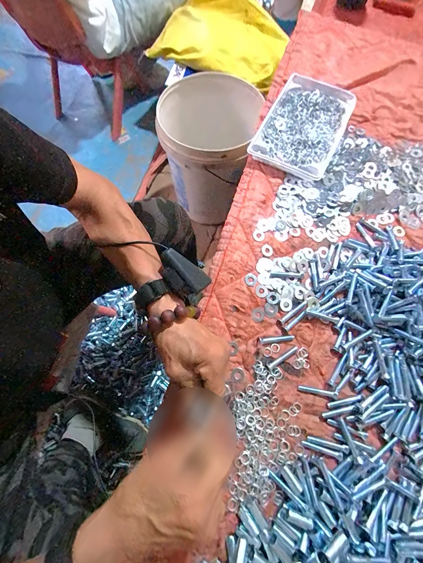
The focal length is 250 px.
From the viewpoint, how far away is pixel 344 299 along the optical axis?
409 millimetres

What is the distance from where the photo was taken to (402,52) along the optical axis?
1.787 feet

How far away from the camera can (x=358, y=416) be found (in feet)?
1.171

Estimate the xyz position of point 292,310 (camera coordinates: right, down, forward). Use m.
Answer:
(0.135, 0.048, 0.417)

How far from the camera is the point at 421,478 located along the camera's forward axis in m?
0.337

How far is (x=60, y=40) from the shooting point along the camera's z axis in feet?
2.502

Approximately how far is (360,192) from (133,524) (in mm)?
557

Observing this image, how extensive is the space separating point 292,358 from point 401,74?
0.608 meters

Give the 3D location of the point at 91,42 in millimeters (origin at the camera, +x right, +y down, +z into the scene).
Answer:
(-362, -725, 755)

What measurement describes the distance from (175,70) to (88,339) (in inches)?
35.09

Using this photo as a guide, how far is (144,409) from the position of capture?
0.711 metres

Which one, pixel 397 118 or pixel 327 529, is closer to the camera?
pixel 327 529

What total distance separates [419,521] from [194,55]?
1150mm

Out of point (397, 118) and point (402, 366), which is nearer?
point (402, 366)

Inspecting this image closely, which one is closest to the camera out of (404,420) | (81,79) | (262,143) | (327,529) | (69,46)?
(327,529)

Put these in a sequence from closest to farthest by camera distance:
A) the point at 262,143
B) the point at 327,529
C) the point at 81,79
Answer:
the point at 327,529 < the point at 262,143 < the point at 81,79

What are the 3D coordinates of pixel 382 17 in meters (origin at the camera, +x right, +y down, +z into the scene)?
(0.382, -0.590, 0.557)

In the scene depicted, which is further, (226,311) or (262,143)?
(262,143)

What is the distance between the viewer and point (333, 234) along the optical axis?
45.6 centimetres

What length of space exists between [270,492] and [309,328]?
0.236 metres

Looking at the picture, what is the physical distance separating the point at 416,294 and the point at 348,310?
98mm

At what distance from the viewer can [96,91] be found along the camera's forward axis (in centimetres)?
110.1

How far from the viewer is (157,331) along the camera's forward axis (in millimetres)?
302
